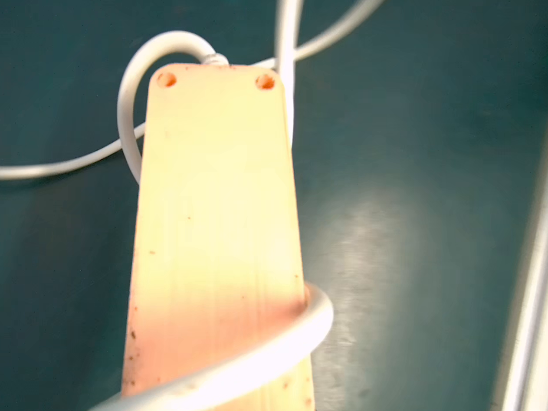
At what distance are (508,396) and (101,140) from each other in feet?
1.368

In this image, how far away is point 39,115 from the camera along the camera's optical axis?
231mm

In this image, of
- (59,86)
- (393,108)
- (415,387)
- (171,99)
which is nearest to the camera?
(171,99)

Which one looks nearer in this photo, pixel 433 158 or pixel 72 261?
pixel 72 261

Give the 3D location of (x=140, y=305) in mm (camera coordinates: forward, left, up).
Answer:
(70, 35, -25)

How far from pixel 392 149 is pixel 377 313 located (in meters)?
0.142

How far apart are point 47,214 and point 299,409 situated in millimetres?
254

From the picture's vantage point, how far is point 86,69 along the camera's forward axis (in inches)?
9.81

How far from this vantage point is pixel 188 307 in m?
0.072

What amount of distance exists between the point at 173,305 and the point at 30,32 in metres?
0.312

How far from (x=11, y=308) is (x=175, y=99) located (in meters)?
0.240

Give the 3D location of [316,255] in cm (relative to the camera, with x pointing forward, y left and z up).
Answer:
(27.1, -3.6, -4.4)

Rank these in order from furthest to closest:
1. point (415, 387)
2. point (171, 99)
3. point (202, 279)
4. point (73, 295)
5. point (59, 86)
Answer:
point (415, 387), point (59, 86), point (73, 295), point (171, 99), point (202, 279)

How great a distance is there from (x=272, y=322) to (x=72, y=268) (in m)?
0.222

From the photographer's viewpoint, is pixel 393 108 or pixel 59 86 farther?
pixel 393 108

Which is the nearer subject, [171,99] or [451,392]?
[171,99]

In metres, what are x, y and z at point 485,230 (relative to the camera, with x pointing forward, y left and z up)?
(0.315, -0.191, -0.024)

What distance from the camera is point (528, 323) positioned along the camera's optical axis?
0.997ft

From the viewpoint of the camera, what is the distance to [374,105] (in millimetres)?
310

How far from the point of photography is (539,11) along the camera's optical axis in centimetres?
36.9

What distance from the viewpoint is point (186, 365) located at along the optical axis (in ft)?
0.219

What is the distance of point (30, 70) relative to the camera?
23.6cm

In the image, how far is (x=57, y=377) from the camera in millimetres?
199
